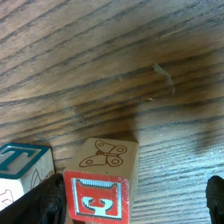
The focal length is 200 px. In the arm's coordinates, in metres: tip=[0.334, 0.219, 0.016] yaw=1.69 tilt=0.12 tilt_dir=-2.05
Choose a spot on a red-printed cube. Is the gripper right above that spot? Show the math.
Red-printed cube: pixel (99, 190)
Where the gripper would land: (142, 178)
Offset right in the picture ~ -0.016 m
Offset up in the picture ~ 0.004 m
Picture right, in the arm's axes = (cos(yaw), sin(yaw)) = (cos(1.69), sin(1.69)) = (-0.119, 0.993)
Picture up, in the arm's axes = (-sin(yaw), cos(yaw)) = (-0.993, -0.119)
Move = offset right * picture right + offset up * picture up = -0.016 * (-0.119, 0.993) + 0.004 * (-0.993, -0.119) = (-0.002, -0.016) m
Target = tip + move = (0.334, 0.219) + (-0.002, -0.016) = (0.332, 0.203) m
Length of the move = sqrt((-0.002)**2 + (-0.016)**2) = 0.016 m
Lined up (within 0.02 m)? 0.016 < 0.02, so yes
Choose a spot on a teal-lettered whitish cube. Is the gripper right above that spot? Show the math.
Teal-lettered whitish cube: pixel (6, 175)
Where the gripper would land: (142, 178)
Offset right in the picture ~ -0.065 m
Offset up in the picture ~ 0.003 m
Picture right, in the arm's axes = (cos(yaw), sin(yaw)) = (cos(1.69), sin(1.69)) = (-0.119, 0.993)
Picture up, in the arm's axes = (-sin(yaw), cos(yaw)) = (-0.993, -0.119)
Move = offset right * picture right + offset up * picture up = -0.065 * (-0.119, 0.993) + 0.003 * (-0.993, -0.119) = (0.005, -0.065) m
Target = tip + move = (0.334, 0.219) + (0.005, -0.065) = (0.339, 0.154) m
Length of the move = sqrt(0.005**2 + (-0.065)**2) = 0.065 m
Lined up (within 0.02 m)? 0.065 >= 0.02, so no
